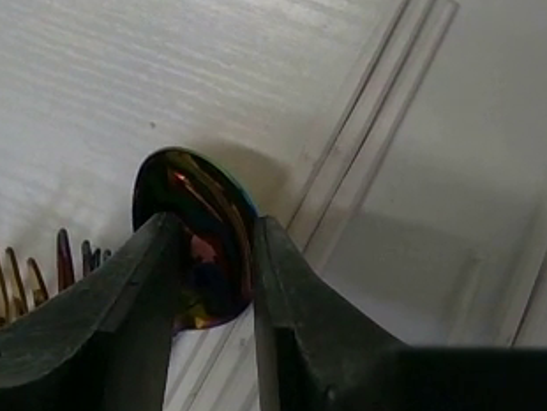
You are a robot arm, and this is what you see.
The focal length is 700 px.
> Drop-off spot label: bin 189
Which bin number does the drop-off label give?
Bin 189
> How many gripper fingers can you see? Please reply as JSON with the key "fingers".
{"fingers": 2}
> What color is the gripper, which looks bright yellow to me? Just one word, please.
Black
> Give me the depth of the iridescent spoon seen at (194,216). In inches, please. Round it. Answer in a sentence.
The range from the camera to the iridescent spoon seen at (194,216) is 7 inches.
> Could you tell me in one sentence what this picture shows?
A dark two-fingered gripper is holding a shiny, rainbow-toned utensil over a pale surface, with some metallic prongs visible off to the left.
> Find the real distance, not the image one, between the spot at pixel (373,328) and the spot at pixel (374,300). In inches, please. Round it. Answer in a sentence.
A string stretched from the spot at pixel (373,328) to the spot at pixel (374,300) would measure 4 inches.
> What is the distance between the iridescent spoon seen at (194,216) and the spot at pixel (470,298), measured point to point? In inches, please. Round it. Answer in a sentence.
As the crow flies, the iridescent spoon seen at (194,216) to the spot at pixel (470,298) is 3 inches.
